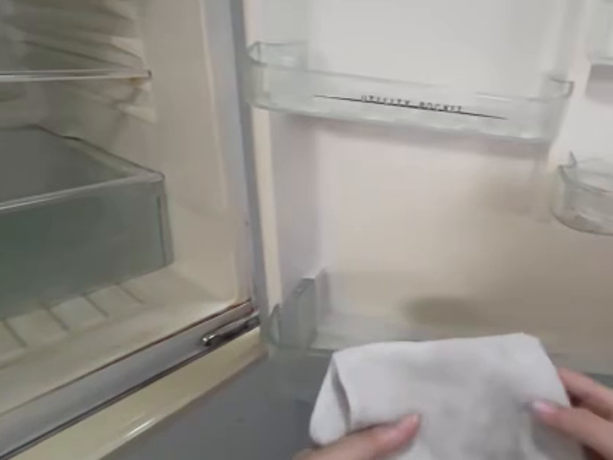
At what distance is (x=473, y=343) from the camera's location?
0.29m

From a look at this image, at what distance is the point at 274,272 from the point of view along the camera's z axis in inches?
16.63

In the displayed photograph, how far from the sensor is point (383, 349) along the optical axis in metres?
0.31

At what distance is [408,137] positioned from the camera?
35.9cm

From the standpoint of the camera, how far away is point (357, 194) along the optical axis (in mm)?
420

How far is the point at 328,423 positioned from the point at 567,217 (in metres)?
0.21

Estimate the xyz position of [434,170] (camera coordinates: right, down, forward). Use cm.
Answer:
(10.2, -6.3, 37.5)

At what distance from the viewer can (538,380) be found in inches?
10.74

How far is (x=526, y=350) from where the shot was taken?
0.28 meters

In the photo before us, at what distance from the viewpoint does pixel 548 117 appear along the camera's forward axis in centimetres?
24.4

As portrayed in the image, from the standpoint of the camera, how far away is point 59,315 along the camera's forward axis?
0.64 m

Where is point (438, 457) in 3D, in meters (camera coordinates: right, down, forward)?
(0.074, 0.162, 0.277)

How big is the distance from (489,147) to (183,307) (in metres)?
0.42

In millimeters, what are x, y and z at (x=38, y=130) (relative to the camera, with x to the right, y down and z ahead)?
(-353, -196, 785)
